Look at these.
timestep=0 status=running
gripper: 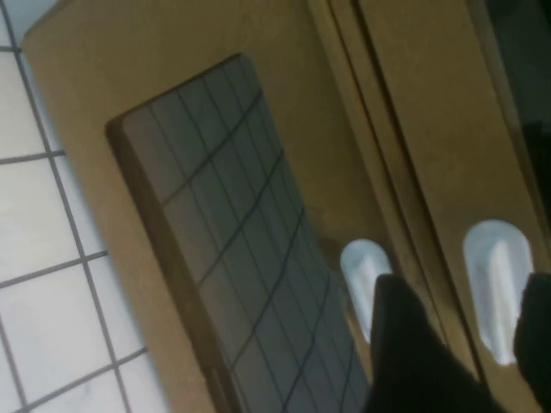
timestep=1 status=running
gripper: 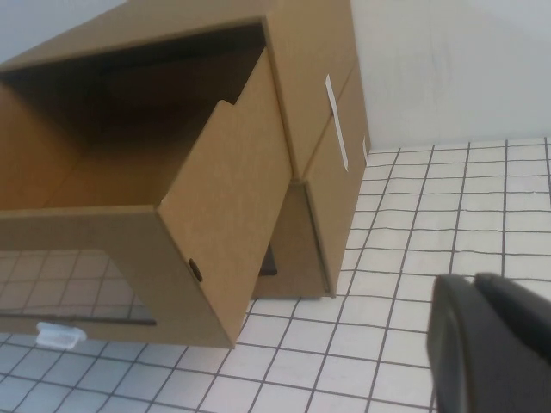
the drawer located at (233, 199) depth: 34 cm.
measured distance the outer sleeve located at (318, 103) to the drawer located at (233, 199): 21 cm.
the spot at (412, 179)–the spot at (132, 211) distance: 49 cm.
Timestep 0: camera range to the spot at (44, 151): 24 cm.
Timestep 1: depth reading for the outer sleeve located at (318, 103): 52 cm.
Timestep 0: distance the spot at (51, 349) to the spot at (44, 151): 9 cm.
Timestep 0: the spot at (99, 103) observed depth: 21 cm.
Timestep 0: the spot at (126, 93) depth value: 20 cm.
